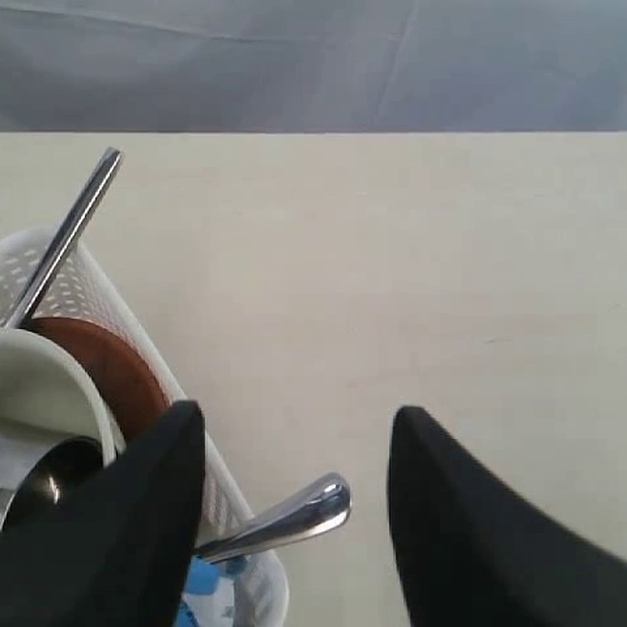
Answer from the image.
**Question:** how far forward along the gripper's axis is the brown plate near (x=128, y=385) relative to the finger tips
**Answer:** 6.3 inches

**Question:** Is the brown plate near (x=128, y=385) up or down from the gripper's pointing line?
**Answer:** down

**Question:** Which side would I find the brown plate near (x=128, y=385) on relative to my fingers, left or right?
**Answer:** left

